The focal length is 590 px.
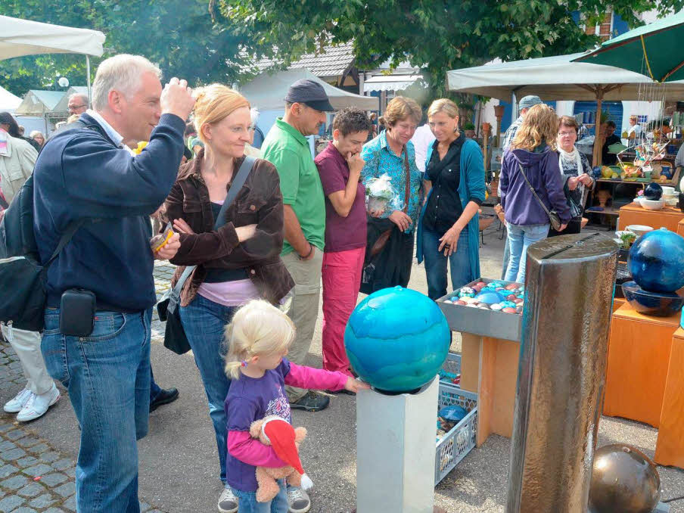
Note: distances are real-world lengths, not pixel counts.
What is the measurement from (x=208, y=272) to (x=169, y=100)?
0.83 m

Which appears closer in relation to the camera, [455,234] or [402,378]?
[402,378]

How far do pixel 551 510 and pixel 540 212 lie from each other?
3725 millimetres

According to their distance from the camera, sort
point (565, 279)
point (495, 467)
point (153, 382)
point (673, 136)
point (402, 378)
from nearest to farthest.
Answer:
point (565, 279), point (402, 378), point (495, 467), point (153, 382), point (673, 136)

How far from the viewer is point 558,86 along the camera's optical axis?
10.4 metres

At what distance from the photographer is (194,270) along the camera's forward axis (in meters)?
2.61

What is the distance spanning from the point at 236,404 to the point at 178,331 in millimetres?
727

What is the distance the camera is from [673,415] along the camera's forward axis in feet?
9.95

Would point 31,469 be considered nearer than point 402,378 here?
No

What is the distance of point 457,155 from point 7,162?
319cm

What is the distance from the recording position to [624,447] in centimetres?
252

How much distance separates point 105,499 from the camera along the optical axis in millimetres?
2154

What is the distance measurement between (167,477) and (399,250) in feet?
7.15

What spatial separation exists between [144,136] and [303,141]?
4.50 ft

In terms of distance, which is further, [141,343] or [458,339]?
[458,339]

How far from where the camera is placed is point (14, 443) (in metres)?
3.58

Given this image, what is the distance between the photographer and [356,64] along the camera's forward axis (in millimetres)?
12426

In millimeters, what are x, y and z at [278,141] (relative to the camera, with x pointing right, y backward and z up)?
(-370, -3409, 669)

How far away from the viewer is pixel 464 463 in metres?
3.20

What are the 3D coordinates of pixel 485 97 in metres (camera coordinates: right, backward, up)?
(2.80, -11.35, 3.11)

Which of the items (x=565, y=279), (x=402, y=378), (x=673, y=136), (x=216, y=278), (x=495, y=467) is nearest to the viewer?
(x=565, y=279)

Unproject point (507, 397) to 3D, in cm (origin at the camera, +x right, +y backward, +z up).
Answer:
(97, -341, -83)

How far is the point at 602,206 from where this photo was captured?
31.1 feet
